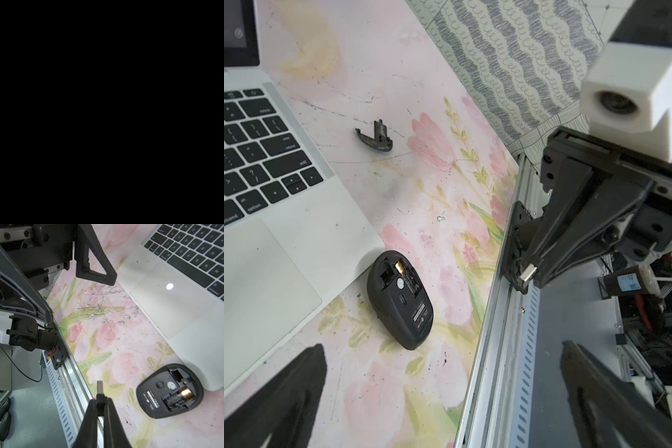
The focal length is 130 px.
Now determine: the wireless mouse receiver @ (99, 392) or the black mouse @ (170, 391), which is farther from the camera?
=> black mouse
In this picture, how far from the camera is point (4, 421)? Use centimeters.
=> 49.8
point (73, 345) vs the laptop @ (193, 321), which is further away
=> point (73, 345)
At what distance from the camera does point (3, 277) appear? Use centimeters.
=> 9.2
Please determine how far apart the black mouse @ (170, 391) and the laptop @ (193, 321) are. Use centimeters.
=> 10.8
